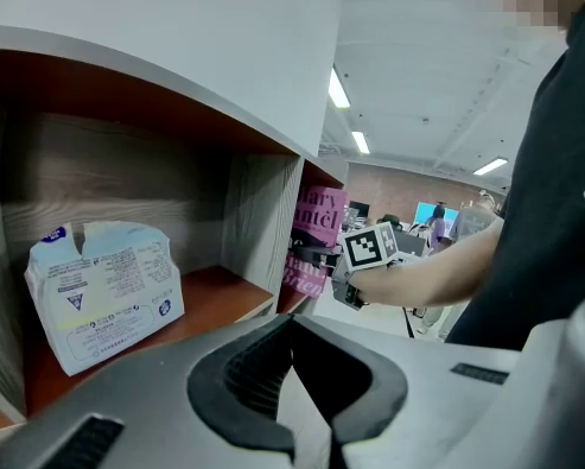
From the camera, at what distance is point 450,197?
361.8 cm

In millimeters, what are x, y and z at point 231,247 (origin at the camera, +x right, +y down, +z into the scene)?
(-105, 23, 303)

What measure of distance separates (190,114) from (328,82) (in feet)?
2.005

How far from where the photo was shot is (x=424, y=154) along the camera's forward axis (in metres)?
3.546

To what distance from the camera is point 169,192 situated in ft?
0.700

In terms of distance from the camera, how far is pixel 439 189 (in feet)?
12.186

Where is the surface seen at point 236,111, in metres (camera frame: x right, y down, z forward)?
(-0.044, -0.097, 0.120)

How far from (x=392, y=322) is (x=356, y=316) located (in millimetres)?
462

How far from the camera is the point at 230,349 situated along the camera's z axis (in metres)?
0.069

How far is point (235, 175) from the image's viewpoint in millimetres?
283

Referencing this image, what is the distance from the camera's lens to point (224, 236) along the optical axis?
310mm

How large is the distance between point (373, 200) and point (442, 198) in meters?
1.802

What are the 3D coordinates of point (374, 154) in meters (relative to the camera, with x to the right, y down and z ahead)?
(2.156, -2.084, 4.230)

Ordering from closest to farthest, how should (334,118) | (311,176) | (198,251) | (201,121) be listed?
(201,121) < (198,251) < (311,176) < (334,118)

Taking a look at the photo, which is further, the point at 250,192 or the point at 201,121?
the point at 250,192

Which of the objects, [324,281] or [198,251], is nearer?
[198,251]

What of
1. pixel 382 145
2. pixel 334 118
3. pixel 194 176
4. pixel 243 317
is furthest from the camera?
pixel 382 145

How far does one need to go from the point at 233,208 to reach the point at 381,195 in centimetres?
480.2

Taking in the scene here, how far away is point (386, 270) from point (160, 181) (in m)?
0.372

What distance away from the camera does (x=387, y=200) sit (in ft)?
14.042

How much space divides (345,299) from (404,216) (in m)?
4.745

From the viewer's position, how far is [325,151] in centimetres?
454.6

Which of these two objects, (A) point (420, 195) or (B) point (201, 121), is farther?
(A) point (420, 195)
